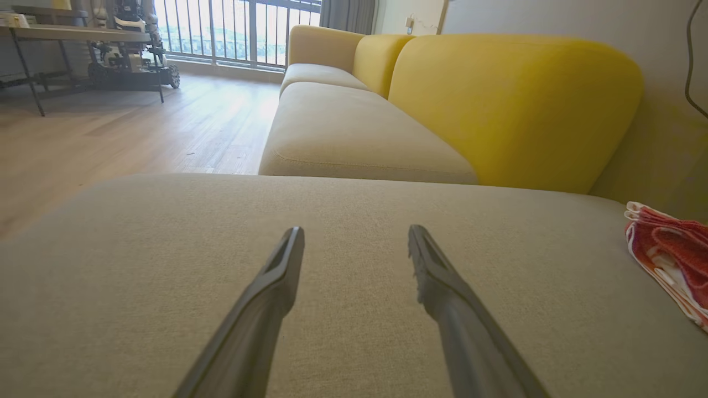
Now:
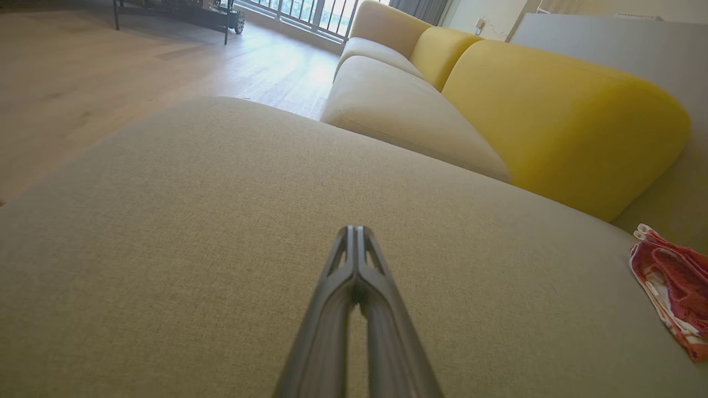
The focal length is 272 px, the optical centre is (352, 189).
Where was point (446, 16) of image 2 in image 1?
[376, 23]
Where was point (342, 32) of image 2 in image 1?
[281, 61]
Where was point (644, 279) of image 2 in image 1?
[651, 266]
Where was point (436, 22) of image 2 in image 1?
[368, 31]
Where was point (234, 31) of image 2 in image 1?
[171, 86]
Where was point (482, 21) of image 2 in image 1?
[410, 19]
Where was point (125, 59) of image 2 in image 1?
[51, 146]
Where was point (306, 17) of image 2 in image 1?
[243, 56]
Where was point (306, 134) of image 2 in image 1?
[216, 202]
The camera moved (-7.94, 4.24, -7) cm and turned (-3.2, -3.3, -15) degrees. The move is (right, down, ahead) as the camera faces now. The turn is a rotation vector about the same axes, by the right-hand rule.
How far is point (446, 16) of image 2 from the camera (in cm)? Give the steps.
Match in image 1: (376, 23)
Lens distortion: small
With the camera's turn undone = (376, 23) rotated by (3.2, 3.3, 15) degrees = (439, 14)
Shift in x = 439 - 446 = -7 px, too small to triangulate
Estimated depth ≈ 268.4 cm
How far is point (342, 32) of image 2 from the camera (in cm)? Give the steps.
Match in image 1: (281, 61)
Lens distortion: small
With the camera's turn undone = (281, 61) rotated by (3.2, 3.3, 15) degrees = (334, 31)
Shift in x = 334 - 342 = -8 px, too small to triangulate
Estimated depth ≈ 320.2 cm
